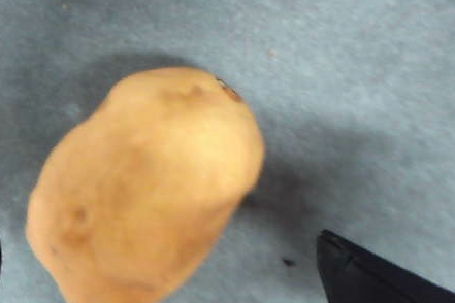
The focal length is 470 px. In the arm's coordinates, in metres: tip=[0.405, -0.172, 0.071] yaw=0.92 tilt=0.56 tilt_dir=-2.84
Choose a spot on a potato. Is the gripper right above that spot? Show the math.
Potato: pixel (144, 190)
Going straight down, the gripper lands at: (172, 242)
Gap right in the image ~ -0.007 m
Gap up in the image ~ 0.016 m
Image right, in the arm's axes = (cos(yaw), sin(yaw)) = (cos(0.92), sin(0.92)) = (0.606, 0.796)
Image up, in the arm's axes = (-sin(yaw), cos(yaw)) = (-0.796, 0.606)
Move = gap right * image right + gap up * image up = -0.007 * (0.606, 0.796) + 0.016 * (-0.796, 0.606) = (-0.017, 0.004) m
Target = tip + move = (0.405, -0.172) + (-0.017, 0.004) = (0.388, -0.168) m
Length of the move = sqrt((-0.017)**2 + 0.004**2) = 0.017 m
Lined up (within 0.02 m)? 0.017 < 0.02, so yes
